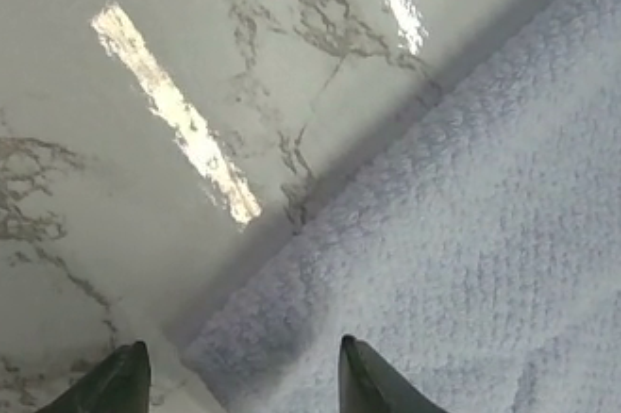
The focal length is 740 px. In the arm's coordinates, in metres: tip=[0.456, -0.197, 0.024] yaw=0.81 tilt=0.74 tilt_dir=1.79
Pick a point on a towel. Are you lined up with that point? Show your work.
Towel: at (589, 253)
Where the gripper would land if lowered vertically: (219, 338)
Gap right in the image ≈ 0.115 m
Gap up in the image ≈ 0.003 m
Image right, in the arm's axes = (cos(yaw), sin(yaw)) = (cos(0.81), sin(0.81)) = (0.689, 0.724)
Image up, in the arm's axes = (-sin(yaw), cos(yaw)) = (-0.724, 0.689)
Move = gap right × image right + gap up × image up = 0.115 × (0.689, 0.724) + 0.003 × (-0.724, 0.689) = (0.077, 0.085) m
New position = tip + move = (0.456, -0.197) + (0.077, 0.085) = (0.533, -0.112) m
Length of the move = √(0.077² + 0.085²) = 0.115 m
Lined up (within 0.02 m)? 0.115 ≥ 0.02, so no
